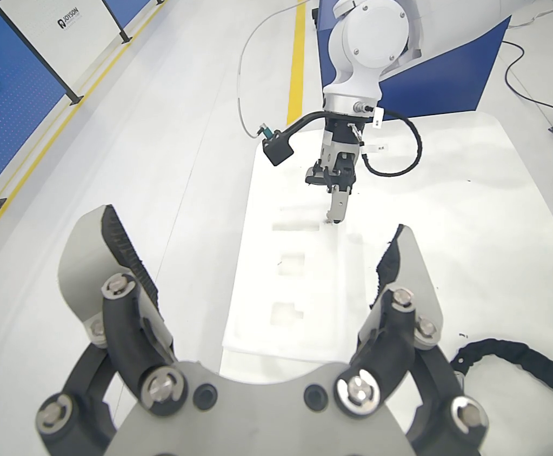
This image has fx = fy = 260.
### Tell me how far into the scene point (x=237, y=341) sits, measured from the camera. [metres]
around 0.43 m

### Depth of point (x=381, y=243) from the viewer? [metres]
around 0.51 m

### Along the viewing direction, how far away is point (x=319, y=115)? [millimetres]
around 353 mm

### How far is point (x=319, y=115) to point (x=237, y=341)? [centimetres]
around 37 cm

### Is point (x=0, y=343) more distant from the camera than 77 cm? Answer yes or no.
yes

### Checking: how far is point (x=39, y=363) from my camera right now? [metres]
around 1.18 m

